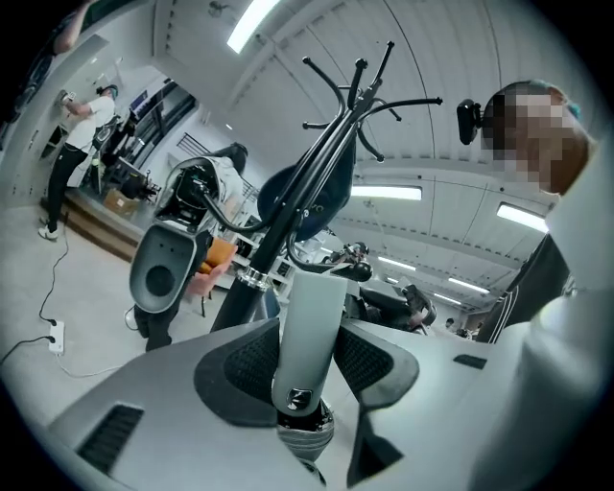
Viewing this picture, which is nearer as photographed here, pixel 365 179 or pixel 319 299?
pixel 319 299

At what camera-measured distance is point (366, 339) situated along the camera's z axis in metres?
0.069

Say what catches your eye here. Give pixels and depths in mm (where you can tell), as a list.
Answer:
- coat rack (320, 173): 220 mm
- grey-backed chair (163, 268)
- umbrella (331, 199): 282 mm

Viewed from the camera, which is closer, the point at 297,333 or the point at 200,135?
the point at 297,333

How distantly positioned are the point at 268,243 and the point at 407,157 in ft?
7.076

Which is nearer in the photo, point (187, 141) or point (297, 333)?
point (297, 333)

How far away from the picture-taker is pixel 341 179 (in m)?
0.269

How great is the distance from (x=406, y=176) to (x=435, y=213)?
88.5 cm

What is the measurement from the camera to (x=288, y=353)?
9.0cm

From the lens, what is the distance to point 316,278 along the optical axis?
98 millimetres

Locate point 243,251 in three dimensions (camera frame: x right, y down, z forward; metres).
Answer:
(-1.350, 0.104, 2.979)

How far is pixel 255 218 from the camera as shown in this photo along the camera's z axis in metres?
2.188

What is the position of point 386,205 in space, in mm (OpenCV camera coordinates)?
(1547, -798, 2537)

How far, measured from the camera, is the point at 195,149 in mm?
3682

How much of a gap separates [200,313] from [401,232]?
12.529ft

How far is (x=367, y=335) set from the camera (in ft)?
0.243

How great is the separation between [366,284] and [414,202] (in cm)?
267.3

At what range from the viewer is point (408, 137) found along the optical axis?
1216 millimetres
